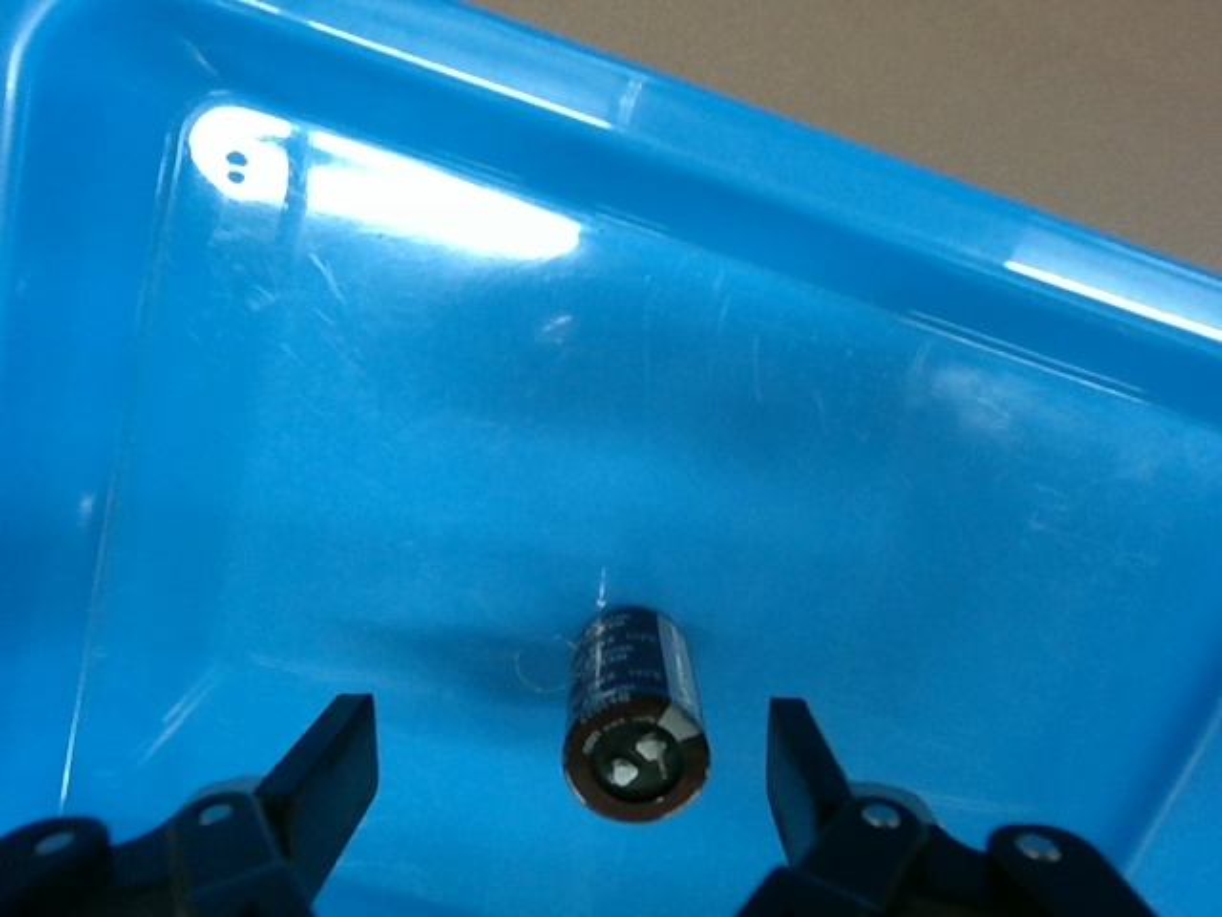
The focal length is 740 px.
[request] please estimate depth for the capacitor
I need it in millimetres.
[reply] Around 148 millimeters
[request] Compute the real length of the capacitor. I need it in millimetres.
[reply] Around 49 millimeters
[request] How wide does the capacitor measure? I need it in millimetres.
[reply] Around 28 millimeters
